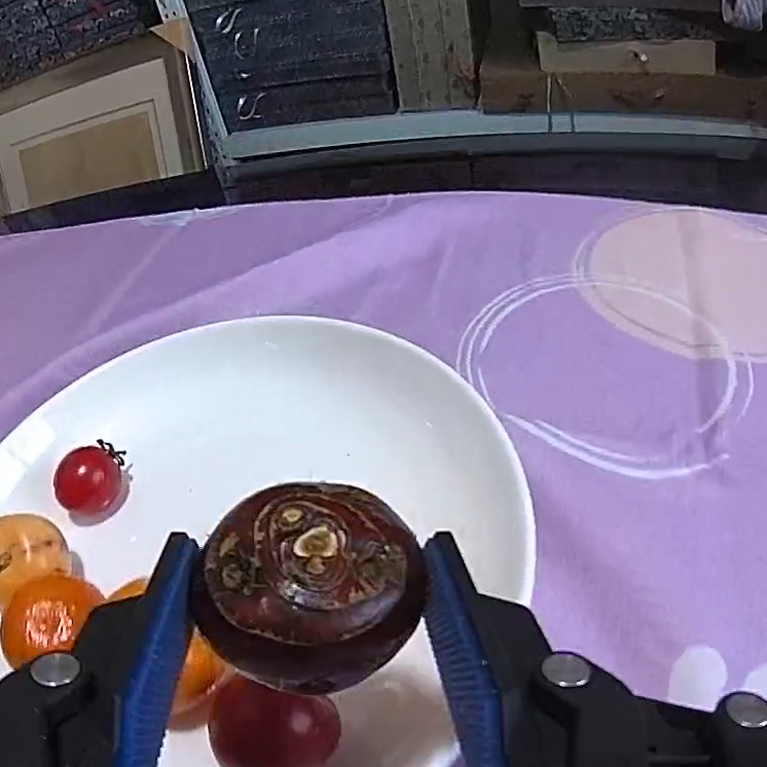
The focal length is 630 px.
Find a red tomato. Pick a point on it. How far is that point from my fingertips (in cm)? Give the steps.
Where the fingertips would meet: at (313, 567), depth ≈ 12.9 cm
Red tomato: at (92, 471), depth ≈ 27.1 cm
Forward = object depth − fingertip depth = 27.1 − 12.9 = 14.2 cm
Right of the fingertips ≈ -9.9 cm
Down from the fingertips ≈ -0.2 cm
Distance = √(forward² + right² + down²) = √(14.2² + (-9.9)² + (-0.2)²) = 17.3 cm
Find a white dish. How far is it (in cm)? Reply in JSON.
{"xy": [223, 410], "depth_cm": 30.9}
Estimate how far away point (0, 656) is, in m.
0.23
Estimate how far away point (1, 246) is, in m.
0.61
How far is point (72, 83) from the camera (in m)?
1.21
